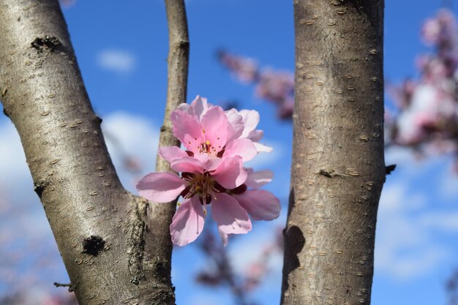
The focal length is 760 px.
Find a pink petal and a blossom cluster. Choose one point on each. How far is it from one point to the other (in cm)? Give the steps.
Pink petal: at (160, 186), depth ~ 24.3 cm
Blossom cluster: at (213, 172), depth ~ 24.1 cm
Difference across the image ~ 1.7 cm
Depth difference = 24.3 - 24.1 = 0.2 cm
Distance = sqrt(difference across the image**2 + depth difference**2) = sqrt(1.7**2 + 0.2**2) = 1.7 cm
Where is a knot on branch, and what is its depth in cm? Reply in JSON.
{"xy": [46, 44], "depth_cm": 26.1}
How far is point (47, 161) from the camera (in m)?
0.244
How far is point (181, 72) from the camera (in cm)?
27.0
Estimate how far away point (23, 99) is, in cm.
25.5
